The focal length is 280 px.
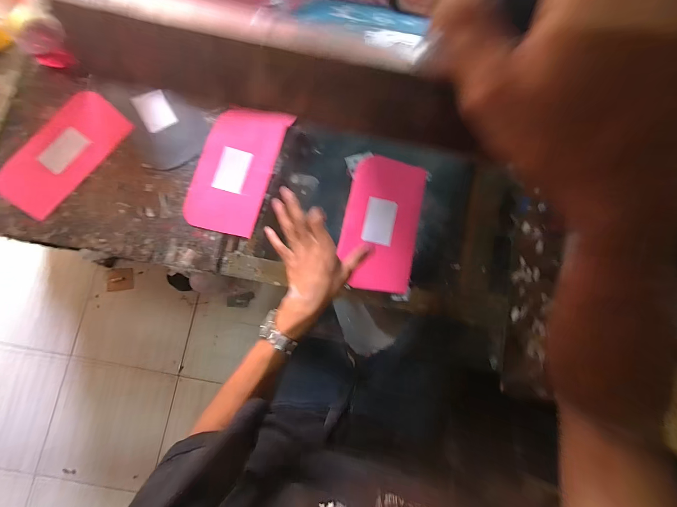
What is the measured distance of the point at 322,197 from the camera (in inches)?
38.66

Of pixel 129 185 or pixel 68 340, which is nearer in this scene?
pixel 129 185

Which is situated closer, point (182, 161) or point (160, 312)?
point (182, 161)

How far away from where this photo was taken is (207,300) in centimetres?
104.5

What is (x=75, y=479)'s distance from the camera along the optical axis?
97.8 cm

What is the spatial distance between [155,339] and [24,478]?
0.64 m

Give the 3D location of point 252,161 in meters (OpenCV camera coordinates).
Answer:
(-0.154, -0.164, 0.508)

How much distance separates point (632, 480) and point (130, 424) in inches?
52.26

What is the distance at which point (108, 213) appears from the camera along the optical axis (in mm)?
481

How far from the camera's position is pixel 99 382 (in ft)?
3.38

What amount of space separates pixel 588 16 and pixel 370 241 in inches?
15.97

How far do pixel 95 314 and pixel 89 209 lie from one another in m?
0.80

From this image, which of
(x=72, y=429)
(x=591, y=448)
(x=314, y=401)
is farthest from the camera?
(x=72, y=429)

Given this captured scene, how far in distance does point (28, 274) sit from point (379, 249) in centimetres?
140.1

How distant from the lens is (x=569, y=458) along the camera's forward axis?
242 millimetres

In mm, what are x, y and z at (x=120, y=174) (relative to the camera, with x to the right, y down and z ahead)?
(-379, -138, 494)

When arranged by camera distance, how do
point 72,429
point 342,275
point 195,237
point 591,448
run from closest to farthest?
point 591,448, point 342,275, point 195,237, point 72,429

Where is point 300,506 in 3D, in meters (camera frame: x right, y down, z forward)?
(-0.036, 0.246, 0.276)

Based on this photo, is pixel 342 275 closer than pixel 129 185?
Yes

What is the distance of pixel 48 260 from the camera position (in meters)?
1.09

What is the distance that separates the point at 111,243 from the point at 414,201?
525 mm

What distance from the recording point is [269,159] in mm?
508

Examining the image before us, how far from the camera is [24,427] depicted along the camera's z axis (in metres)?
1.01
